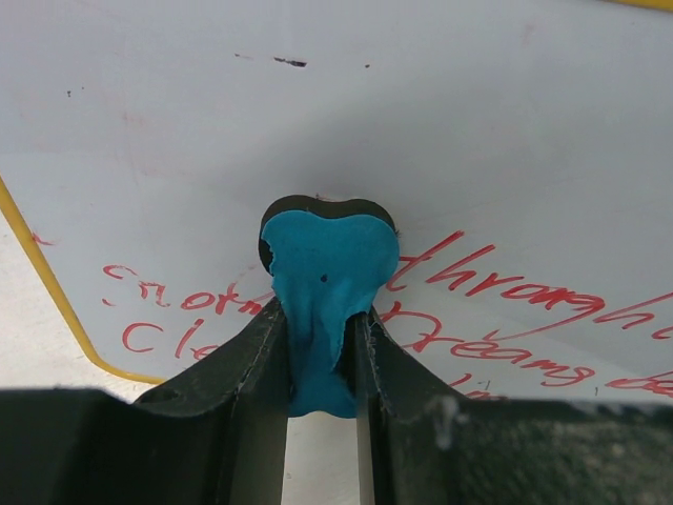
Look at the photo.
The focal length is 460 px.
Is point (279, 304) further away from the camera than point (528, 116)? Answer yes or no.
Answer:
yes
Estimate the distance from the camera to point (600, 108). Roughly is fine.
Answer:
approximately 108 mm
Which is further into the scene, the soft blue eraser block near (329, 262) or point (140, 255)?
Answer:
point (140, 255)
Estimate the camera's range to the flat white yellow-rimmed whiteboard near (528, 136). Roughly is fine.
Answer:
approximately 115 mm
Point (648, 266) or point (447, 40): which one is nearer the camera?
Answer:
point (447, 40)
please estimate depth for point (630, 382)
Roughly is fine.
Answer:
approximately 180 mm
